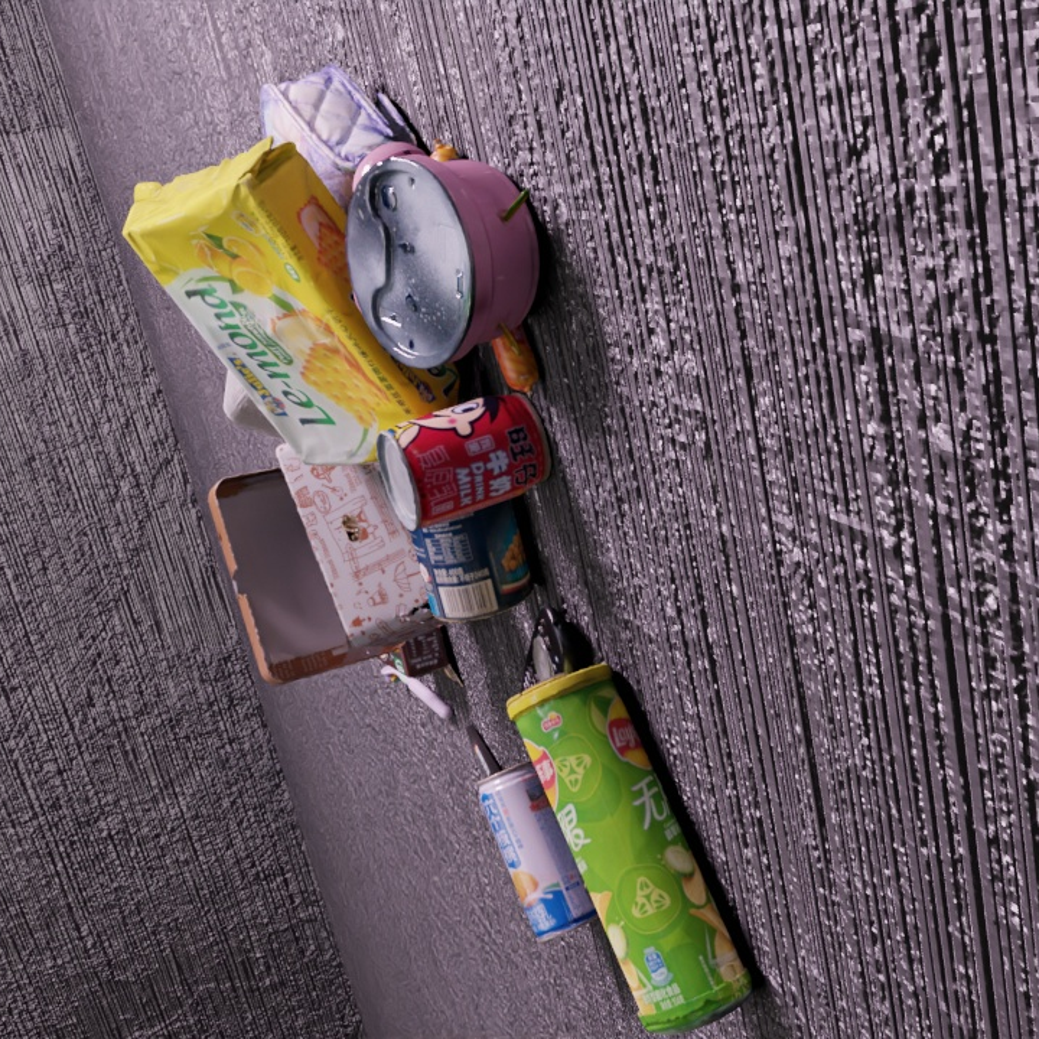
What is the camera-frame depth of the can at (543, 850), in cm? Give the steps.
Edge pixels: (502, 770), (566, 930)
Actual size parallel to the image plane ≈ 13.9 cm
Apparent size = sqrt((566 - 502)^2 + (930 - 770)^2) = 172 px
Focal length ≈ 1320 px
Distance from the camera = focal length * actual size / apparent size = 1320 * 13.9 / 172 = 106.7 cm
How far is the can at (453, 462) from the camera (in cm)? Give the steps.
Edge pixels: (384, 487), (546, 432)
Actual size parallel to the image plane ≈ 10.7 cm
Apparent size = sqrt((546 - 384)^2 + (487 - 432)^2) = 171 px
Distance from the camera = focal length * actual size / apparent size = 1320 * 10.7 / 171 = 82.6 cm
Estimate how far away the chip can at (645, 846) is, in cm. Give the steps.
Edge pixels: (551, 679), (706, 1024)
Actual size parallel to the image plane ≈ 23.2 cm
Apparent size = sqrt((706 - 551)^2 + (1024 - 679)^2) = 378 px
Distance from the camera = focal length * actual size / apparent size = 1320 * 23.2 / 378 = 81.0 cm
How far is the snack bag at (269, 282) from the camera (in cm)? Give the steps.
Edge pixels: (171, 180), (373, 460)
Actual size parallel to the image plane ≈ 23.3 cm
Apparent size = sqrt((373 - 171)^2 + (460 - 180)^2) = 345 px
Distance from the camera = focal length * actual size / apparent size = 1320 * 23.3 / 345 = 89.1 cm
